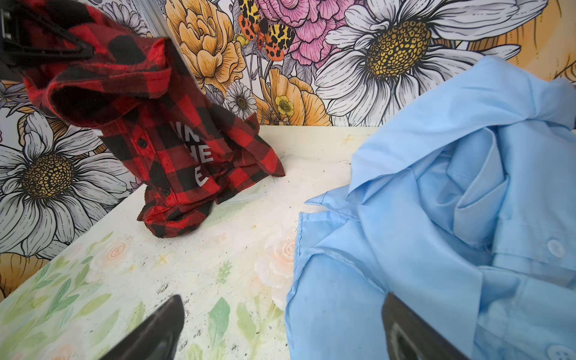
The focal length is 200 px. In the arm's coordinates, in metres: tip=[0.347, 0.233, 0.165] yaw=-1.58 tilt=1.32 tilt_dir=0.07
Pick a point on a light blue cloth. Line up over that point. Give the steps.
Light blue cloth: pixel (436, 199)
Where the gripper would land: below the image
Error right in the image ≈ 0.138 m
Error up in the image ≈ 0.108 m
Image right, in the arm's axes = (cos(yaw), sin(yaw)) = (cos(-1.58), sin(-1.58)) = (-0.009, -1.000)
Image up, in the arm's axes = (-sin(yaw), cos(yaw)) = (1.000, -0.009)
Move = error right × image right + error up × image up = 0.138 × (-0.009, -1.000) + 0.108 × (1.000, -0.009) = (0.107, -0.139) m
New position = tip + move = (0.347, 0.233) + (0.107, -0.139) = (0.454, 0.094) m
Distance to move = √(0.107² + (-0.139)²) = 0.175 m
Lined up before moving (within 0.02 m)? 0.175 ≥ 0.02, so no
